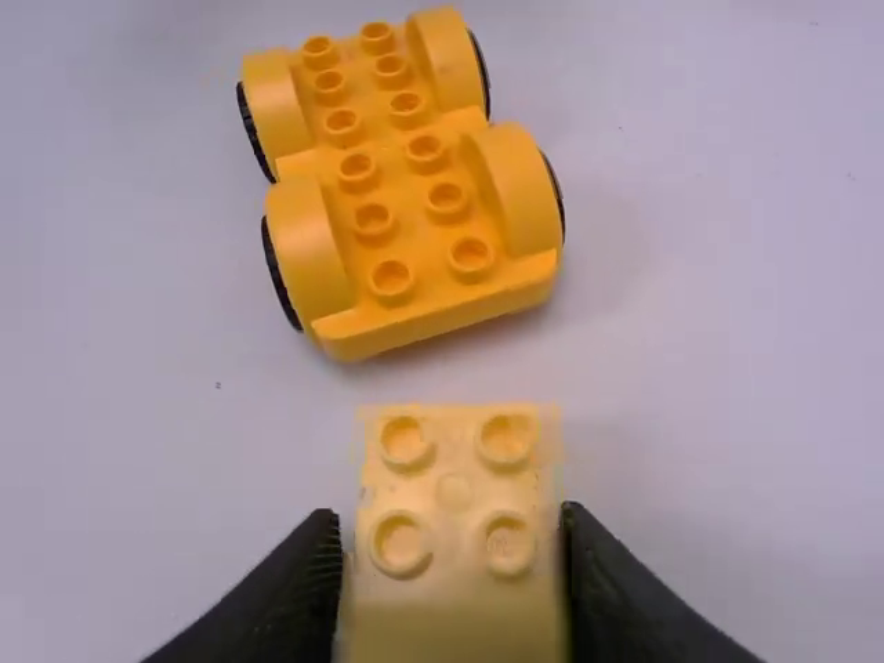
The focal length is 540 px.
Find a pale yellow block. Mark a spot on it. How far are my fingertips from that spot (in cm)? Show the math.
Where the fingertips would meet: pixel (447, 536), depth ≈ 9.5 cm
Pale yellow block: pixel (456, 573), depth ≈ 8.2 cm
Forward = object depth − fingertip depth = 8.2 − 9.5 = -1.3 cm
Right of the fingertips ≈ 0.1 cm
Down from the fingertips ≈ 0.1 cm
Straight-line distance = √(forward² + right² + down²) = √((-1.3)² + 0.1² + 0.1²) = 1.3 cm
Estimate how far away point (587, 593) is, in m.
0.074
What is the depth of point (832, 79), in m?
0.158
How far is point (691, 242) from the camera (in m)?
0.133
